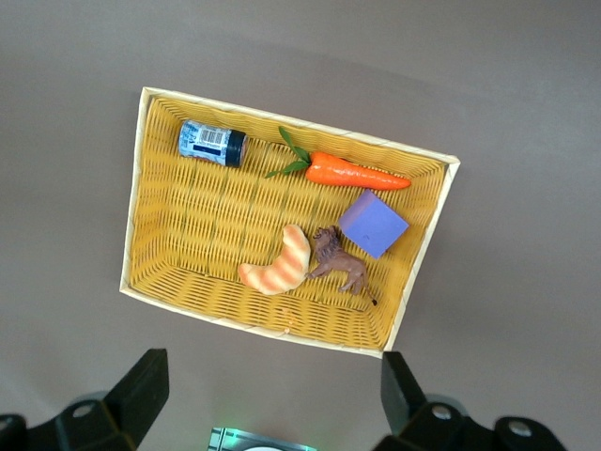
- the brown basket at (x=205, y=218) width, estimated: 0.37 m
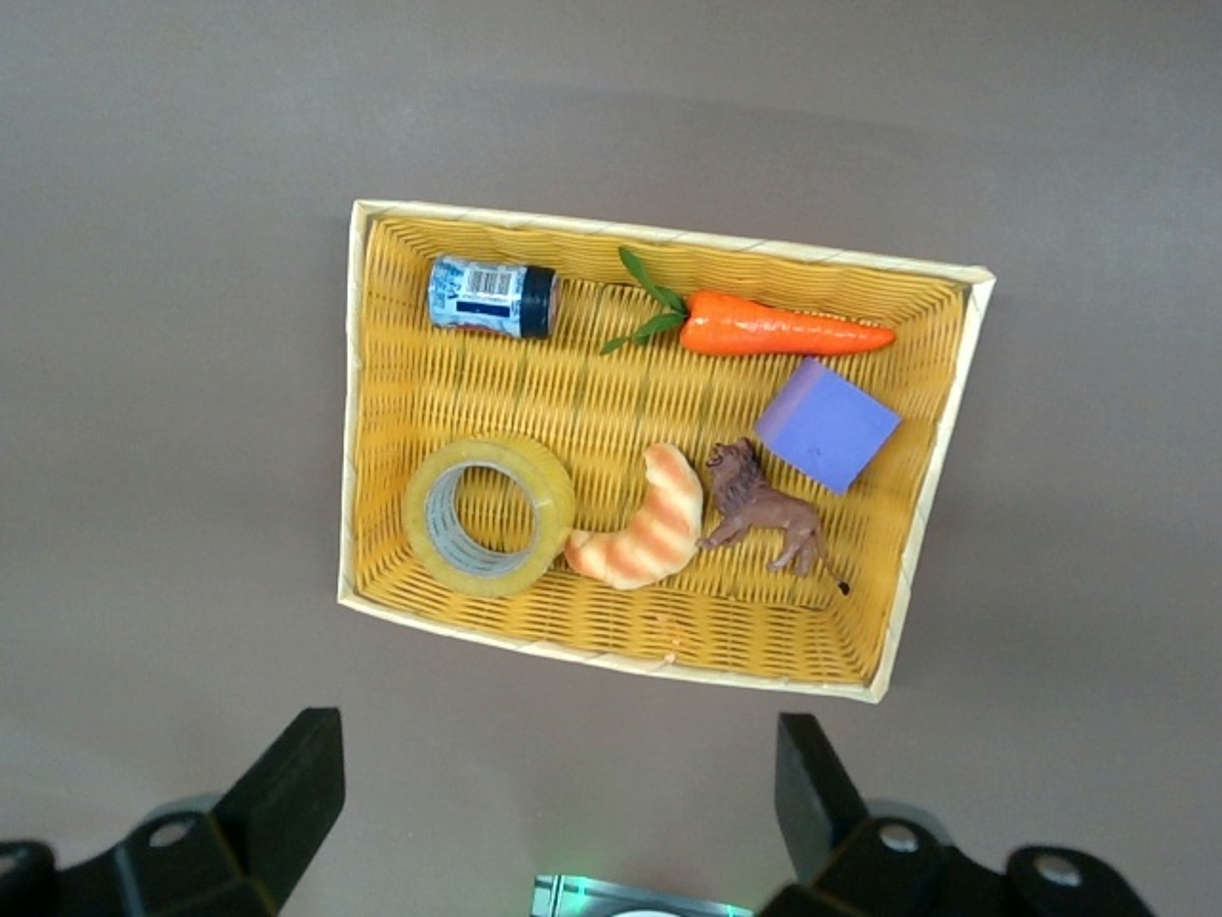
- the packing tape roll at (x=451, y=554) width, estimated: 0.12 m
